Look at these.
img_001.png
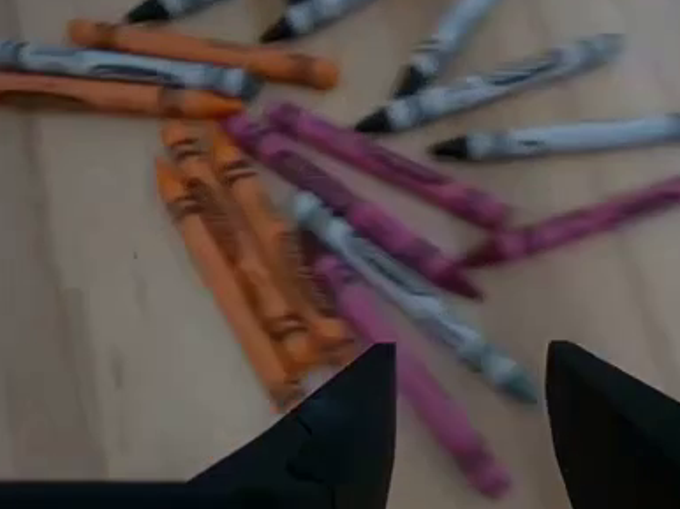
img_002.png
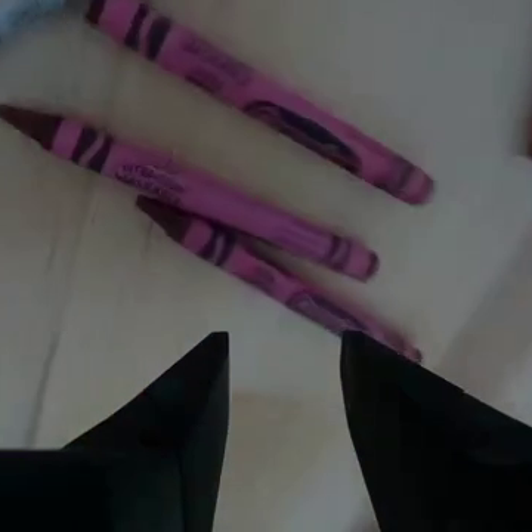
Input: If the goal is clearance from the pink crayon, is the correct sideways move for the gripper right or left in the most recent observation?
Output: right
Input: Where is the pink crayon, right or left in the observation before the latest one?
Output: right
